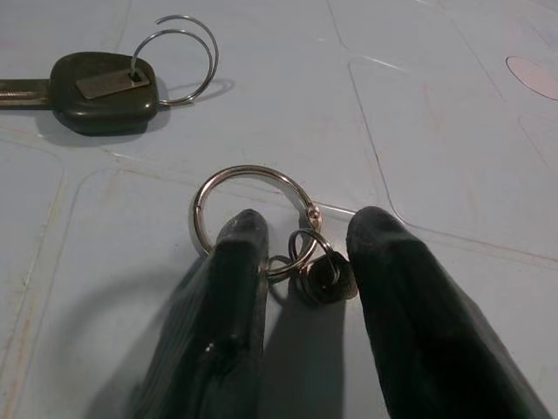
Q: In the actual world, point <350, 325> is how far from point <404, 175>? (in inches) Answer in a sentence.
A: The direct distance between point <350, 325> and point <404, 175> works out to 2.8 inches.
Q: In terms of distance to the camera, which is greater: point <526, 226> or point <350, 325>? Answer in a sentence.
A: Between point <350, 325> and point <526, 226>, the one that lies farther from the camera is point <526, 226>.
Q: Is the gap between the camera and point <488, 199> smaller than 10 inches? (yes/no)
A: Yes.
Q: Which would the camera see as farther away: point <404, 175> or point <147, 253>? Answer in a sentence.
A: Measured from the camera, the farther of point <404, 175> and point <147, 253> is point <404, 175>.
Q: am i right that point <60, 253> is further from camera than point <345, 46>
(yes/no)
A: No.
